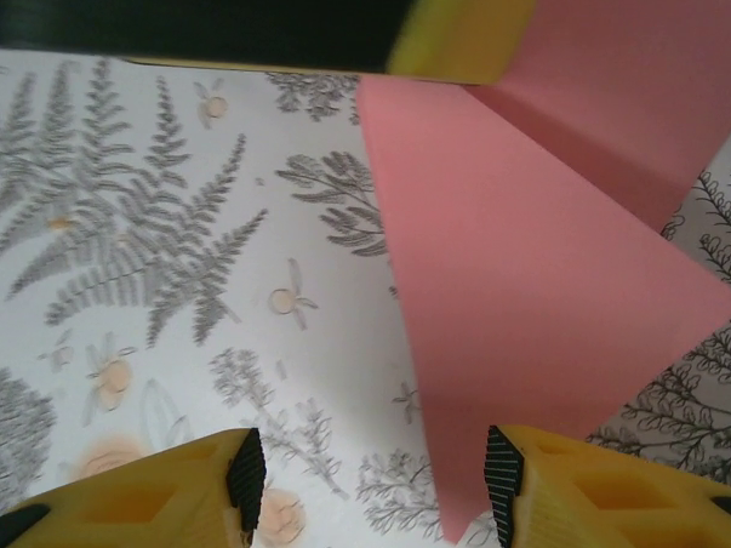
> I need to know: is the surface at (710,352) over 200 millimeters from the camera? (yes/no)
No
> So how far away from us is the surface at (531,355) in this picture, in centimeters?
12.9 centimeters
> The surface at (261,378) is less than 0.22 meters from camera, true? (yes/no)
Yes
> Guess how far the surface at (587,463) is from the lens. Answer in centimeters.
7.2 centimeters
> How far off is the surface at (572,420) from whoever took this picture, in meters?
0.125 meters
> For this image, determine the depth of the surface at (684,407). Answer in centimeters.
11.9 centimeters
